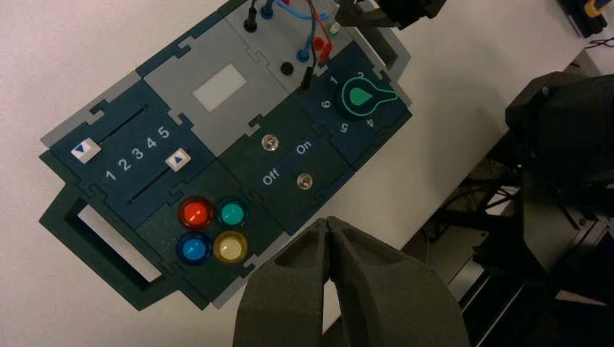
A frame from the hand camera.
measured depth of point (512, 29) = 53 cm
depth to the knob at (357, 96) = 33 cm
farther item, point (487, 285) vs point (203, 242) = point (487, 285)
the knob at (357, 96)–point (512, 29) distance = 40 cm
